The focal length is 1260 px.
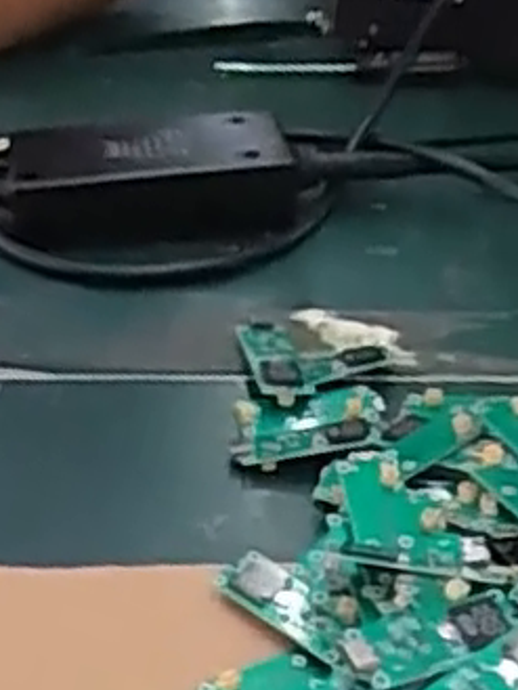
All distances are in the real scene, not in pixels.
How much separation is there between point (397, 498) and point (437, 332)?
124 mm

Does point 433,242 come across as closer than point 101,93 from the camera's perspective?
Yes

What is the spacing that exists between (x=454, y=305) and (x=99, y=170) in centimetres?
14.7

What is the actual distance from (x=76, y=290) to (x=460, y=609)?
229mm

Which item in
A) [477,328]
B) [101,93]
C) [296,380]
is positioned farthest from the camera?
[101,93]

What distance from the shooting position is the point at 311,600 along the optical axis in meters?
0.358

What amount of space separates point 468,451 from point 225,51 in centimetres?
33.1

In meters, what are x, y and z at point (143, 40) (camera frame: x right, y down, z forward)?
(-0.059, -0.156, 0.667)

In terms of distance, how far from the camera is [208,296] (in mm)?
488

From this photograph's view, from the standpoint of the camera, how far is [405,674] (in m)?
0.306

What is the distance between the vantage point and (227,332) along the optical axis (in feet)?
1.556

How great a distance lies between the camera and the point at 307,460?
0.412 metres

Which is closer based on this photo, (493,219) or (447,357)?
(447,357)

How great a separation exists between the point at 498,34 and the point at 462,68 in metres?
0.023

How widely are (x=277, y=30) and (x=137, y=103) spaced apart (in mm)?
118

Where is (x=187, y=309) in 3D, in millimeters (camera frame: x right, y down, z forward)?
(-27, -13, 484)

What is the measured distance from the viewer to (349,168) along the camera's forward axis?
544 millimetres

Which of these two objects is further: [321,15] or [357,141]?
[321,15]

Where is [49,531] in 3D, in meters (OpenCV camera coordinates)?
(-0.072, 0.064, 0.432)

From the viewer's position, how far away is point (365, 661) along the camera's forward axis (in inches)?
12.07

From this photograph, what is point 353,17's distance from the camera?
643mm

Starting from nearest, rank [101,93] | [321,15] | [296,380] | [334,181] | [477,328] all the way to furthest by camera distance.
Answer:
[296,380] → [477,328] → [334,181] → [101,93] → [321,15]

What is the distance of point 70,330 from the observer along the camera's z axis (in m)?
0.471
